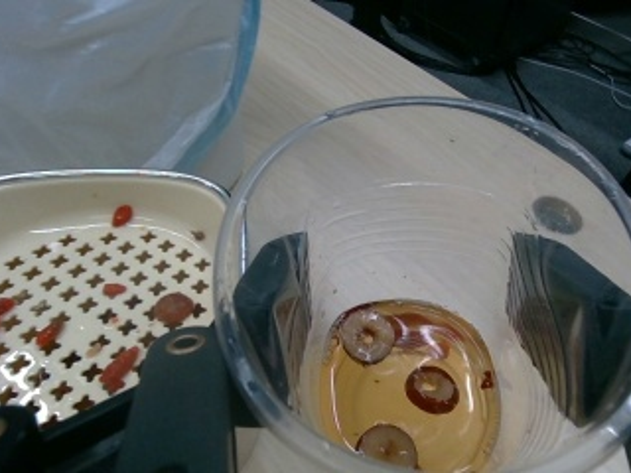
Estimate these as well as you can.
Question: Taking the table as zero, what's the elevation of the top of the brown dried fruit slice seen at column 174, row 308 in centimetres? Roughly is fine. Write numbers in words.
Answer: Ten centimetres.

